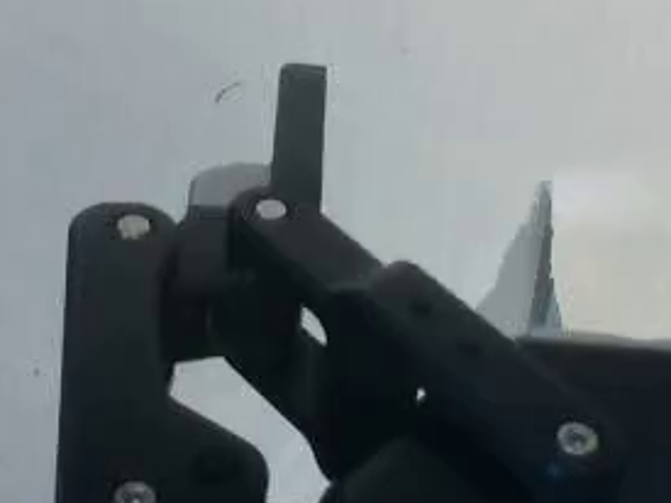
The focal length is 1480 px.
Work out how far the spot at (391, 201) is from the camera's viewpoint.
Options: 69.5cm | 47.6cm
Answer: 69.5cm
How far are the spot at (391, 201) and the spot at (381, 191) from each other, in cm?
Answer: 0.7cm
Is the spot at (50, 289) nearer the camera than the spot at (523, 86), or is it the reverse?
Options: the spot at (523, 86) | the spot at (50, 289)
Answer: the spot at (523, 86)
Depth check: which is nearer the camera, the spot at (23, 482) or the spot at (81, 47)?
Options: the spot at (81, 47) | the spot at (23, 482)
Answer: the spot at (81, 47)
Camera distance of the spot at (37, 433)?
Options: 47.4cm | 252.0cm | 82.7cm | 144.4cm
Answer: 82.7cm
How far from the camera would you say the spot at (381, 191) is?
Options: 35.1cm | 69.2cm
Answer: 69.2cm
